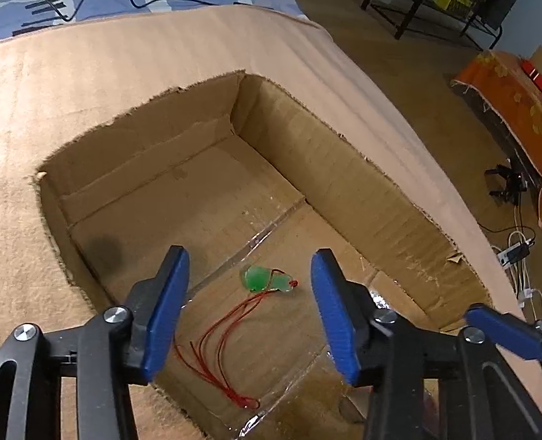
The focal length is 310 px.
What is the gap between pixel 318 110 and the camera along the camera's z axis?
0.31 m

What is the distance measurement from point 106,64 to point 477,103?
5.226 feet

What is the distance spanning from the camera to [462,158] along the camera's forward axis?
3.259 ft

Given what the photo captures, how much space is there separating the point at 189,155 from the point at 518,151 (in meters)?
1.58

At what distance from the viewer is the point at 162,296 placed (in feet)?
0.28

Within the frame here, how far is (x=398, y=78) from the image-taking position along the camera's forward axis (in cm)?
113.6

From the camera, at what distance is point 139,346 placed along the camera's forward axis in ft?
0.23

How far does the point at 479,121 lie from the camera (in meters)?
1.23

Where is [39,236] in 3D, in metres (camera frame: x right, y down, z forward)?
(-0.151, 0.017, 0.168)

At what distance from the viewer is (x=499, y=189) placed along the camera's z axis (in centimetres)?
98.6

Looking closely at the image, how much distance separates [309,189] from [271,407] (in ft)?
0.51

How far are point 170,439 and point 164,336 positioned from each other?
0.12 metres

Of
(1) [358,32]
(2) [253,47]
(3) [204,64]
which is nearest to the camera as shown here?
(3) [204,64]

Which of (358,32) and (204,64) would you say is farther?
(358,32)

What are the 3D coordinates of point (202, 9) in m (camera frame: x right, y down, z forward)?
(-0.088, -0.278, 0.346)

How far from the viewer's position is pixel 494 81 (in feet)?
3.62

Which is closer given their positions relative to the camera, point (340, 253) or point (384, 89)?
point (340, 253)
